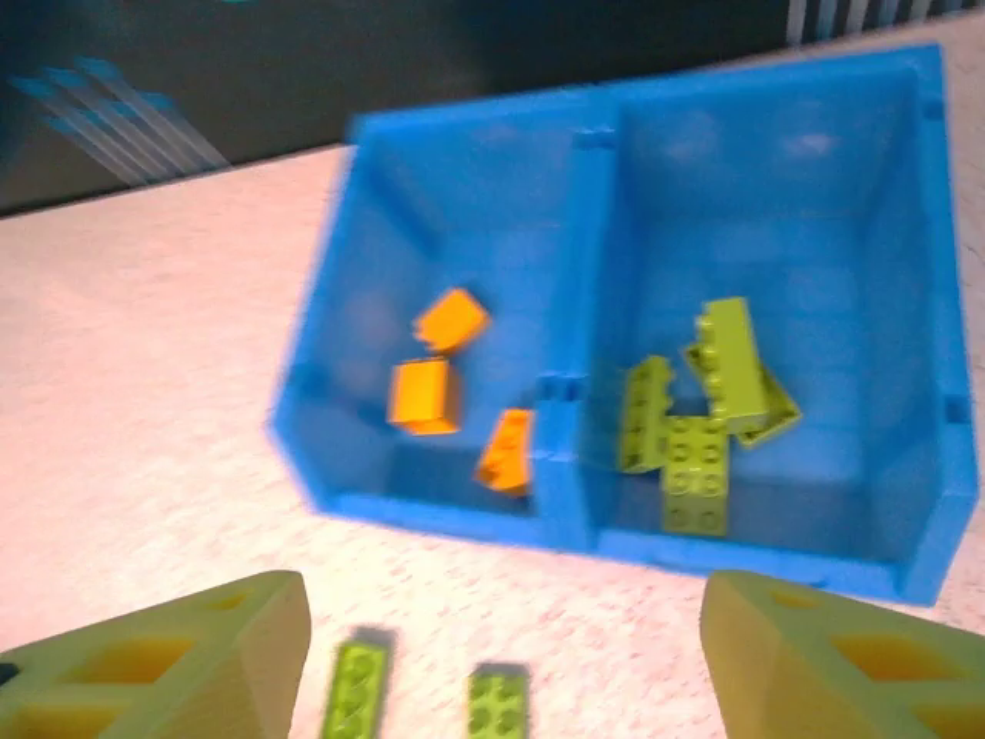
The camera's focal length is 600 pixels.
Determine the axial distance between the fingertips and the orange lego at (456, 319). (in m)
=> Approx. 0.315 m
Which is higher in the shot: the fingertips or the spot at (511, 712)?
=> The fingertips
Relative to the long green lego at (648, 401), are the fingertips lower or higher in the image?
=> Lower
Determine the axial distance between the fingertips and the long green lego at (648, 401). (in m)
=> Approx. 0.228 m
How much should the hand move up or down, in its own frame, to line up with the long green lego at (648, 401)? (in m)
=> Down 0.089 m
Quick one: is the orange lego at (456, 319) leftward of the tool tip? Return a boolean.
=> True
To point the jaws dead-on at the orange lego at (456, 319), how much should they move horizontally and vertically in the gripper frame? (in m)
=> Left 0.029 m and down 0.075 m
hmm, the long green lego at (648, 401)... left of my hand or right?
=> Right
